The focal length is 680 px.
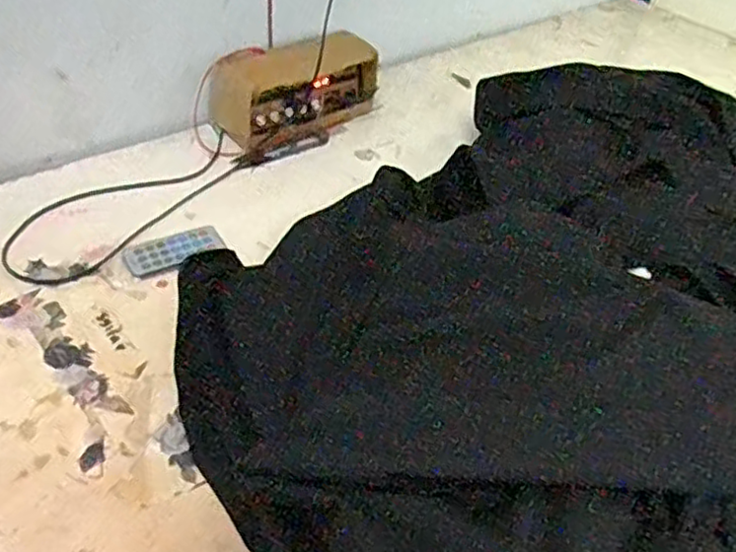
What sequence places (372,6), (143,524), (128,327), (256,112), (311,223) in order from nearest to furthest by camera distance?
(143,524) < (128,327) < (311,223) < (256,112) < (372,6)

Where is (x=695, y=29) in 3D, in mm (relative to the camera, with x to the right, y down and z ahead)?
(523, -395, 1090)

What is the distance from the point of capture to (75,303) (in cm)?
56.0

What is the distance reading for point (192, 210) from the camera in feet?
2.155

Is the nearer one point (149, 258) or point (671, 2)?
point (149, 258)

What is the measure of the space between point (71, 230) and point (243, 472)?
0.307m

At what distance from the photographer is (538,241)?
53.9cm

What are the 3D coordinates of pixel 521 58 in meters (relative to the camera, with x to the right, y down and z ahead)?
(0.219, -0.310, 0.973)

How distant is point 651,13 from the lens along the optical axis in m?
1.122

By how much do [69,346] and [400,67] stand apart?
0.573 meters

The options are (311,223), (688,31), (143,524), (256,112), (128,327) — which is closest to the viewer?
(143,524)

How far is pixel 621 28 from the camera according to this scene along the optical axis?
105.8 cm

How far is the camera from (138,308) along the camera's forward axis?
1.847 ft

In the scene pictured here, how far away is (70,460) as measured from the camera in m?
0.461

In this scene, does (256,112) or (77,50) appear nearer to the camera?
(77,50)

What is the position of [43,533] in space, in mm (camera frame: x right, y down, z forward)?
(-200, 159, 422)

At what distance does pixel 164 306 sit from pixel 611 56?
736 millimetres

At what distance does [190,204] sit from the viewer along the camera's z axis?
26.02 inches

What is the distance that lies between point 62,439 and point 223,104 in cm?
42.1

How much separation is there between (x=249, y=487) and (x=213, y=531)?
3.5cm

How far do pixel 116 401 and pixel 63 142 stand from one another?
31.8 cm

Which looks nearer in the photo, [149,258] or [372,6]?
[149,258]

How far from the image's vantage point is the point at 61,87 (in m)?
0.648
